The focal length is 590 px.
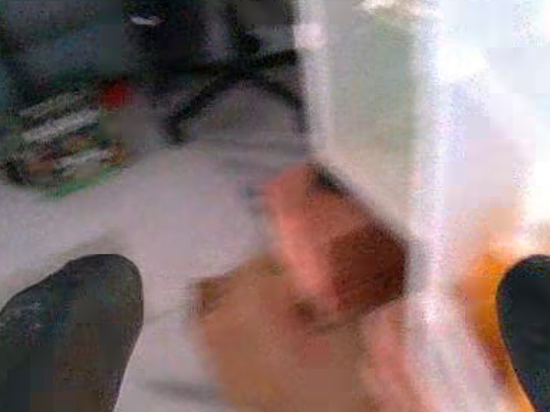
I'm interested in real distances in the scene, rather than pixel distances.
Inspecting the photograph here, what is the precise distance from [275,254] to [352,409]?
1.166ft

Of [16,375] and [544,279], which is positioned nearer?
[16,375]

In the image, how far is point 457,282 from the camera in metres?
0.476

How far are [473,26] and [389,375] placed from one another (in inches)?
19.93

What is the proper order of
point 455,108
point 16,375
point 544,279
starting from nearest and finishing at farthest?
point 16,375
point 544,279
point 455,108

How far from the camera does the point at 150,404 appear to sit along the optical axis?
905mm

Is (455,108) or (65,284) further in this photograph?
(455,108)

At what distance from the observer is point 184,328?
3.304 feet

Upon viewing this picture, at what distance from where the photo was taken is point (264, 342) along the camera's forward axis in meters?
0.946

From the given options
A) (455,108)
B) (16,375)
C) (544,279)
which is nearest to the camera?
(16,375)

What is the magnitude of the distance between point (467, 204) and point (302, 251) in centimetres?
50.1

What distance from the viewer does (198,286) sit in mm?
1053

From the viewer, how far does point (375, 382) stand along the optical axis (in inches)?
31.29

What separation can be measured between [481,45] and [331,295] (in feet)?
1.985

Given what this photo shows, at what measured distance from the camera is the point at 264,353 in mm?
929

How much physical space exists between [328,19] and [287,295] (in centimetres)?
46.3

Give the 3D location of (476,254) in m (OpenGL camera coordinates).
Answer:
(0.163, -0.040, -0.463)

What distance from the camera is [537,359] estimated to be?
85 mm

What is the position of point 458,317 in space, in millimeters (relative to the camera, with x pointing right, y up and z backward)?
(152, -93, -468)

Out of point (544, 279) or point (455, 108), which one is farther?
point (455, 108)

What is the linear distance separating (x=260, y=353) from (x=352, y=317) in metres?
0.163

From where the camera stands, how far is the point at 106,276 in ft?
0.279

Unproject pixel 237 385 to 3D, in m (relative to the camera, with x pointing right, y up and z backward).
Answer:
(-0.059, -0.284, -0.894)
